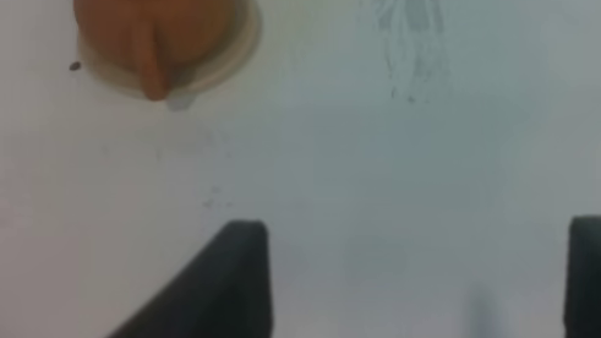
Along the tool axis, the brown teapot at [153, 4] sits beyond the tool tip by 0.297 meters.
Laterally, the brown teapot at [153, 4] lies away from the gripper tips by 0.126 meters to the left.
